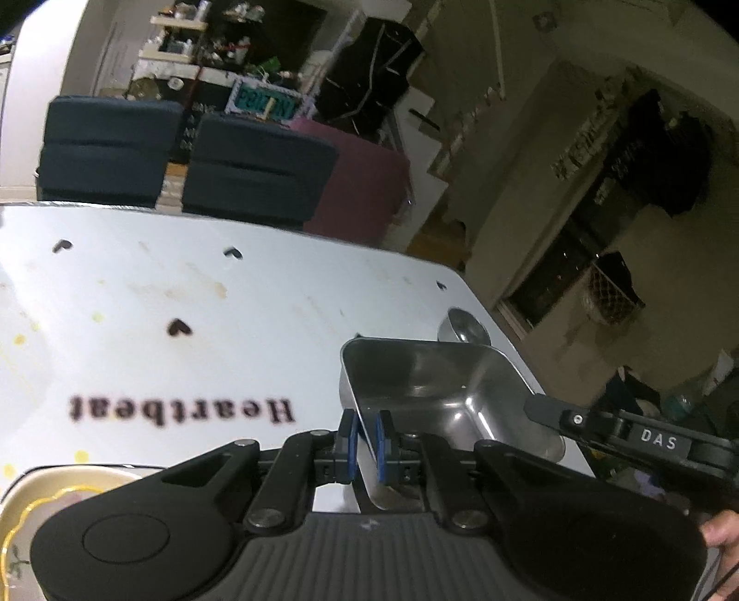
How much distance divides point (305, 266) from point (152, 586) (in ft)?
1.63

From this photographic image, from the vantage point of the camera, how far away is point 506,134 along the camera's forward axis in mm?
2154

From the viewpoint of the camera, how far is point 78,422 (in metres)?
0.20

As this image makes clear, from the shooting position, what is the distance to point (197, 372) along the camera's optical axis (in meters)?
0.29

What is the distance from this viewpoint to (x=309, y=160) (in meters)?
0.78

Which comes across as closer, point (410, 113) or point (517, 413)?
point (517, 413)

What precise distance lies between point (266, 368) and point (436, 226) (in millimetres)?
2695

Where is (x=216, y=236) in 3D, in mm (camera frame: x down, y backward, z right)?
(-150, -455, -226)

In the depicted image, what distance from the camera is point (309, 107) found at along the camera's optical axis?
1505 mm

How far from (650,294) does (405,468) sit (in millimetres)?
2320

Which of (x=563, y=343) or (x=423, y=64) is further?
(x=563, y=343)

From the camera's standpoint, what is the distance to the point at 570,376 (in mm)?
2053

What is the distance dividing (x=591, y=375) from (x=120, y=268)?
2391mm

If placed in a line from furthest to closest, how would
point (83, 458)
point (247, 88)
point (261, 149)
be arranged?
point (247, 88) > point (261, 149) > point (83, 458)

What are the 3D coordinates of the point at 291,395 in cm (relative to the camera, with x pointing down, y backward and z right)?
(5.5, -33.2, -7.8)

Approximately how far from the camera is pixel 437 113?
5.773 ft

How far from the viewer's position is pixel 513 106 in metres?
1.96

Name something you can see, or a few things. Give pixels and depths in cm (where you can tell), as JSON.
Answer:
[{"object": "black arm marked DAS", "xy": [647, 439]}, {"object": "white table", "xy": [208, 296], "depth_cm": 36.8}, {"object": "word Heartbeat", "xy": [180, 409], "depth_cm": 26.0}, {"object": "rectangular steel tray", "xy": [433, 392], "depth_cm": 22.1}]
